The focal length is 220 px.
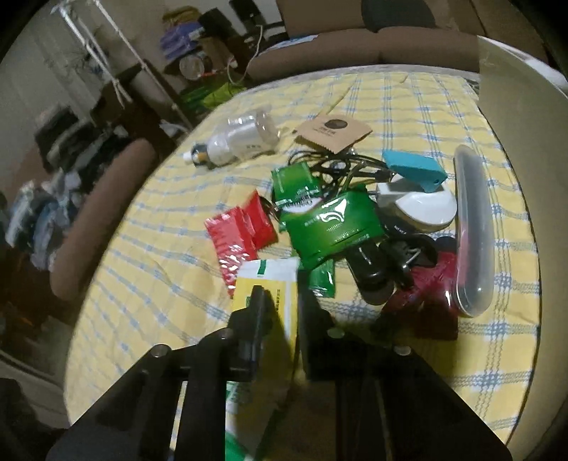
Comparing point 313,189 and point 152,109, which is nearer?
point 313,189

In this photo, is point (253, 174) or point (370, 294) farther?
point (253, 174)

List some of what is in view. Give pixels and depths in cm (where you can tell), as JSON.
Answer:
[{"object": "white charger", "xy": [418, 206], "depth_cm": 11.4}, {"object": "brown sachet", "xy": [333, 133], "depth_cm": 19.2}, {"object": "clear case", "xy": [473, 231]}, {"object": "clear bottle", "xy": [241, 138]}]

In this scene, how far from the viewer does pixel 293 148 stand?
217mm

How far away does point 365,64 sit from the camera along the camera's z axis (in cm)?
59.4

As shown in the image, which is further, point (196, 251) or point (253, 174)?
point (253, 174)

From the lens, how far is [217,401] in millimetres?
48

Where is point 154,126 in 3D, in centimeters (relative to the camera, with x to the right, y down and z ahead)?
(-51.5, -45.3, 72.1)

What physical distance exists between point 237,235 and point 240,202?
0.035 m

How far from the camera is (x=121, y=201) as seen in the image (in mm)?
637

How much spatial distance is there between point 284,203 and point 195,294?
0.098m

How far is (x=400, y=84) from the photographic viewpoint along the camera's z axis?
22.4 centimetres

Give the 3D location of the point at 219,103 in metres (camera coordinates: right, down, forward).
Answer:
(-0.354, -0.784, 1.088)

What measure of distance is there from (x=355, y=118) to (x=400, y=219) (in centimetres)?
15.3

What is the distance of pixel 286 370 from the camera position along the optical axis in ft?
0.338

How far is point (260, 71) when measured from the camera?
2.594 feet

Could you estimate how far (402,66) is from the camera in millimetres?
262

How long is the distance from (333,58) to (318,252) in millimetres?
876
